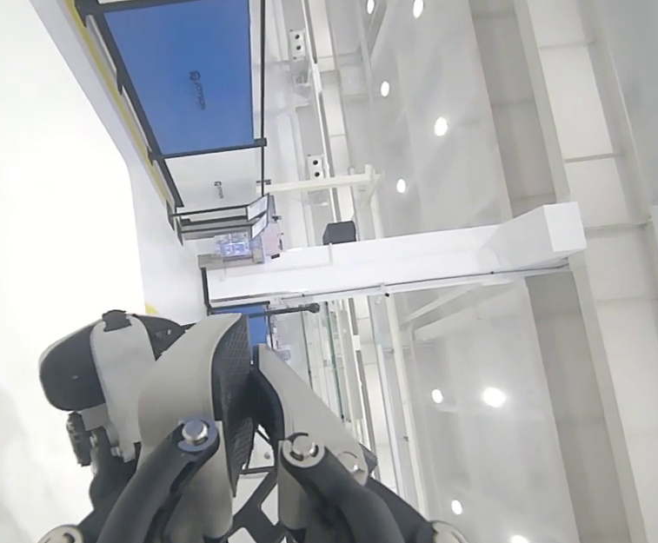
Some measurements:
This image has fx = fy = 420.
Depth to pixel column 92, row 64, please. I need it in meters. 2.13
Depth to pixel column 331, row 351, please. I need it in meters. 5.53
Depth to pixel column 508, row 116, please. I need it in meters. 4.33
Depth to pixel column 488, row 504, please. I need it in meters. 4.22
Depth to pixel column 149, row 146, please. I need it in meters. 3.00
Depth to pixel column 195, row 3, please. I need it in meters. 2.17
